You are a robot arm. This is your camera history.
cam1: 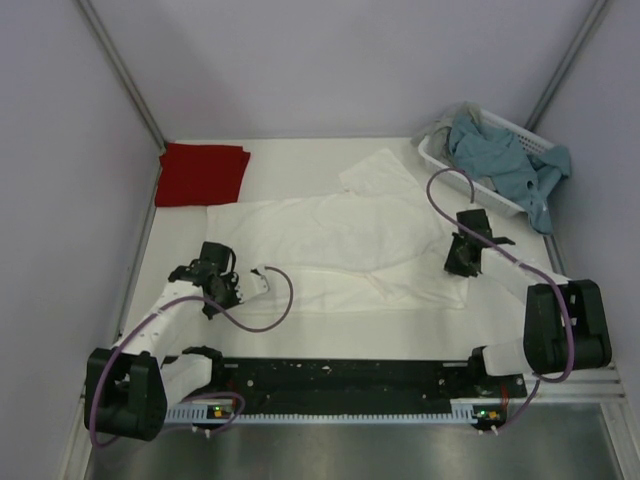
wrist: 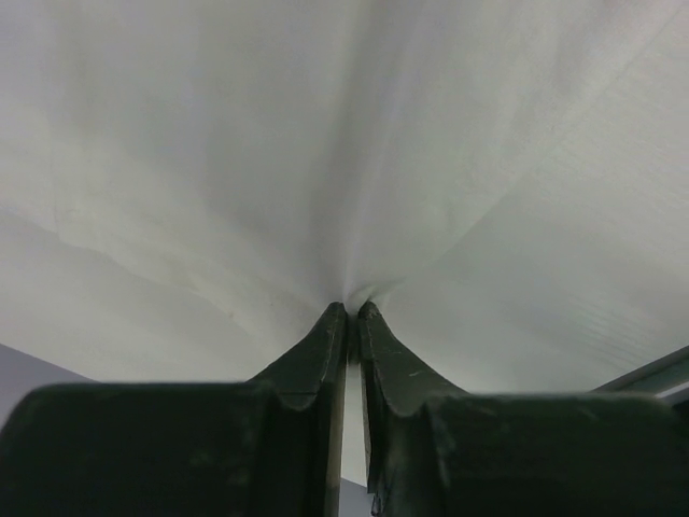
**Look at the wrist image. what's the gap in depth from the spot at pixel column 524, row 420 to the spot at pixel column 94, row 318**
21 centimetres

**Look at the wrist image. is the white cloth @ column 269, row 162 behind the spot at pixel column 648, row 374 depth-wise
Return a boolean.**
False

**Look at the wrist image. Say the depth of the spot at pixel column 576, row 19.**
9 centimetres

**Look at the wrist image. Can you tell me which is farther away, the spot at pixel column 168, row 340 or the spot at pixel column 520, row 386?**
The spot at pixel column 168, row 340

